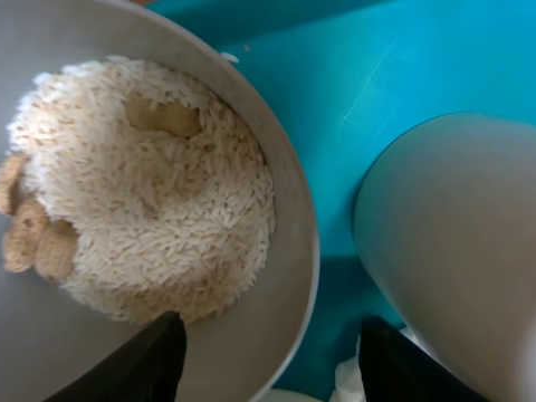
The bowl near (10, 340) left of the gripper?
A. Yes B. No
A.

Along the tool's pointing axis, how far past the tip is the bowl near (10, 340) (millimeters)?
13 mm

